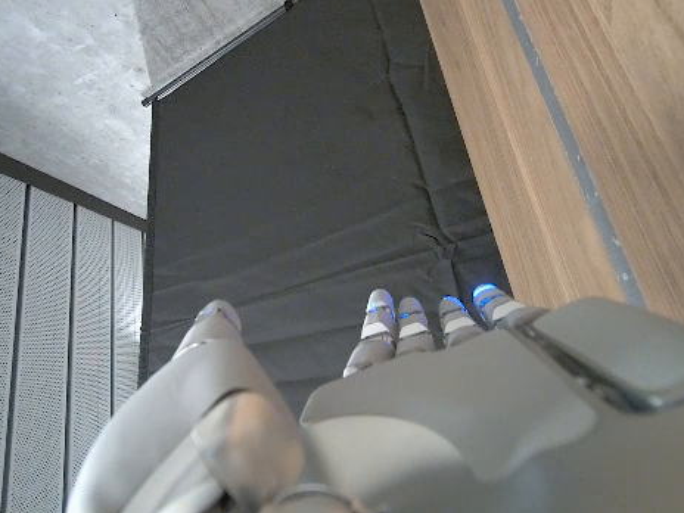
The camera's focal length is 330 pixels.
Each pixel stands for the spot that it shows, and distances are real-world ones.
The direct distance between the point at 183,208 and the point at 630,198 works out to 94cm.
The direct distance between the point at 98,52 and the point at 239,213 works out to 66cm.
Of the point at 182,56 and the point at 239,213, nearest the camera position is the point at 239,213.
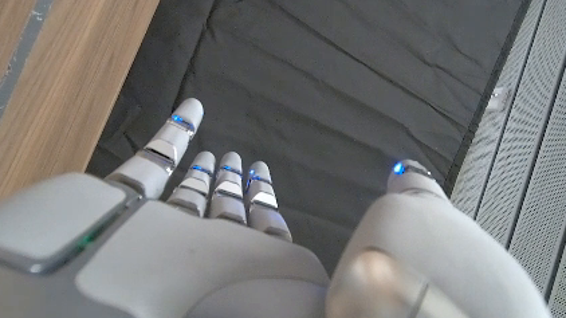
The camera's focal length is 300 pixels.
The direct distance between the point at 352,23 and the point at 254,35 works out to 25cm.
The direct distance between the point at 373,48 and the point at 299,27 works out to 20cm.
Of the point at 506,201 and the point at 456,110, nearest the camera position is the point at 456,110.
